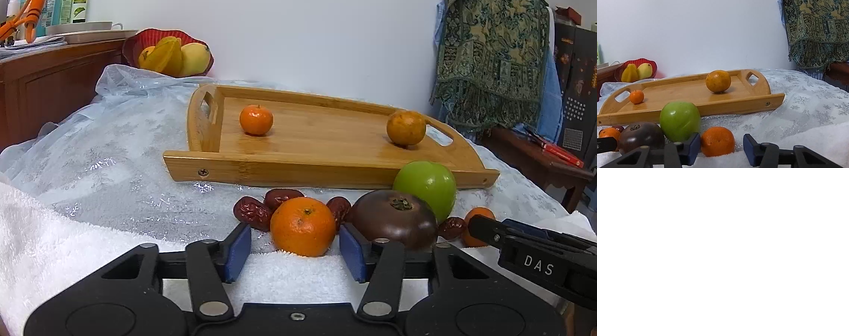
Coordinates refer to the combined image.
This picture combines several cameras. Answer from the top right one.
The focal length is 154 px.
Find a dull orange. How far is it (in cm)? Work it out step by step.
Position in the image: (718, 81)
Endpoints: (705, 83), (731, 79)
Size in pixels = sqrt((731 - 705)**2 + (83 - 79)**2) = 26 px
Physical size ~ 5.3 cm
Distance = focal length * physical size / size in pixels = 154 * 5.3 / 26 = 31.4 cm
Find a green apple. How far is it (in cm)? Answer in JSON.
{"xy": [680, 121], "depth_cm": 18.3}
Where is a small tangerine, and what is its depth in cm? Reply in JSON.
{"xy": [636, 97], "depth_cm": 31.4}
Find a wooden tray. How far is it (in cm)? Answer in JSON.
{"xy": [673, 89], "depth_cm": 40.1}
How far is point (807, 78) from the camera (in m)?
0.472
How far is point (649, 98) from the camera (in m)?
0.357
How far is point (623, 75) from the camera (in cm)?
55.8
